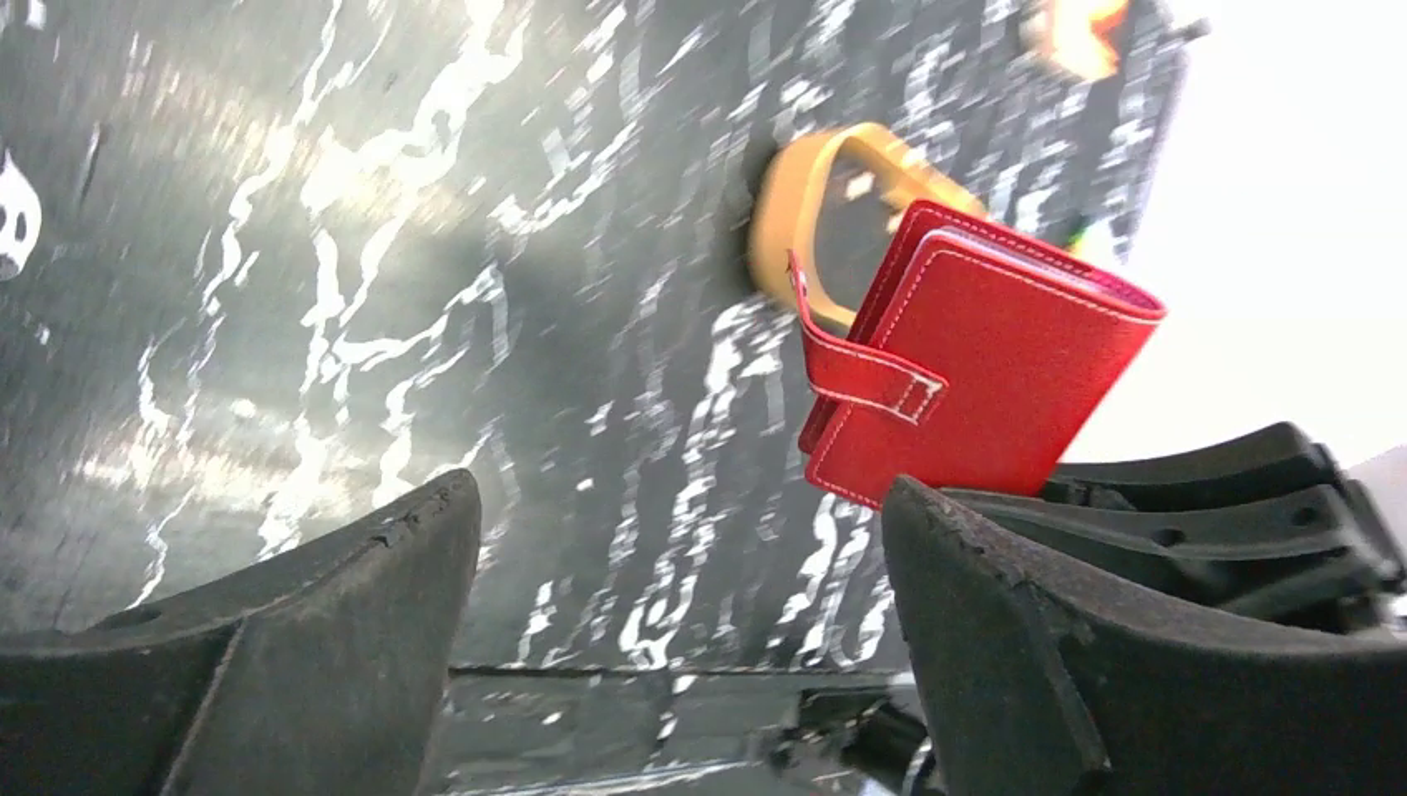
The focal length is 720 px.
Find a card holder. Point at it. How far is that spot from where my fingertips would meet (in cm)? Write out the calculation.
Where the fingertips would meet: at (679, 490), depth ≈ 14.9 cm
Card holder: at (994, 340), depth ≈ 21.1 cm
Ahead = object depth − fingertip depth = 21.1 − 14.9 = 6.2 cm
Right of the fingertips ≈ 9.2 cm
Down from the fingertips ≈ -3.7 cm
Straight-line distance = √(ahead² + right² + down²) = √(6.2² + 9.2² + (-3.7)²) = 11.7 cm
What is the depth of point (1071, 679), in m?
0.08
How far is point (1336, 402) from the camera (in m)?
0.65
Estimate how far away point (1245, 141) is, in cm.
75.7
